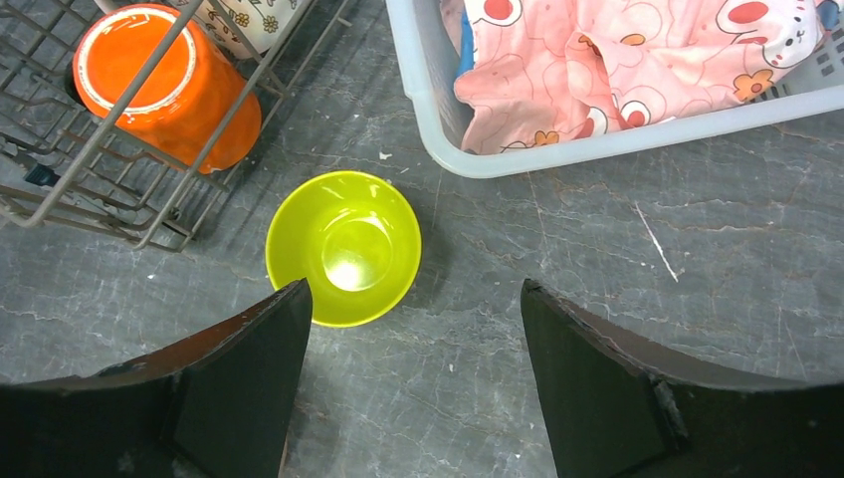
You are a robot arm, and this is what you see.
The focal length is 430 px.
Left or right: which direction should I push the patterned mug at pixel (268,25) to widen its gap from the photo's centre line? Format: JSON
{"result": "left"}
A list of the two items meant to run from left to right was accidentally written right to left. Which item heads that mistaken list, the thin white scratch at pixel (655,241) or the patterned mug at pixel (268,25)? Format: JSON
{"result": "the thin white scratch"}
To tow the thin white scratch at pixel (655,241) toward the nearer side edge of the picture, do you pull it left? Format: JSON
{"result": "no"}
